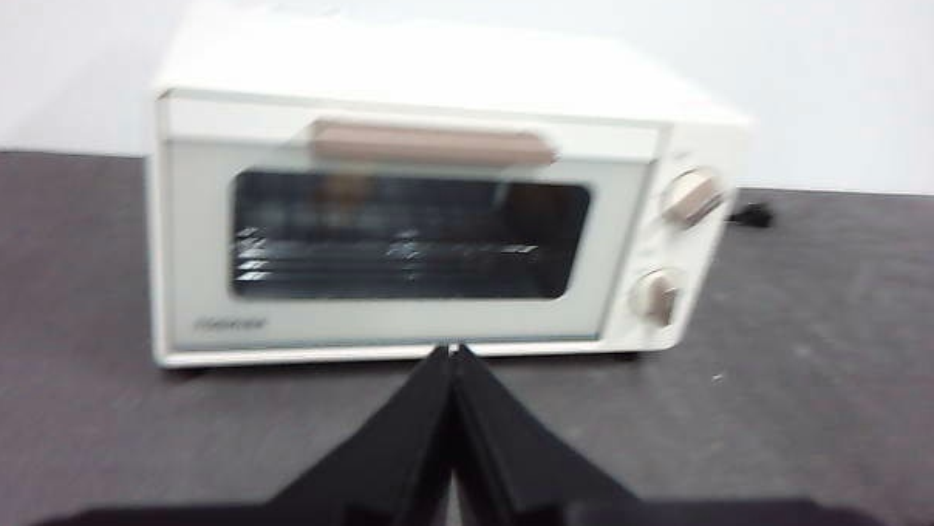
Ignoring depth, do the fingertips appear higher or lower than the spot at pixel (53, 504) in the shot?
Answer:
higher
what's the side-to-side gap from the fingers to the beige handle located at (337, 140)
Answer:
left: 0.059 metres
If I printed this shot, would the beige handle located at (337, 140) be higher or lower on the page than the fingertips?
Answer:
higher
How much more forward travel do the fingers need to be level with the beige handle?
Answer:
approx. 0.244 metres
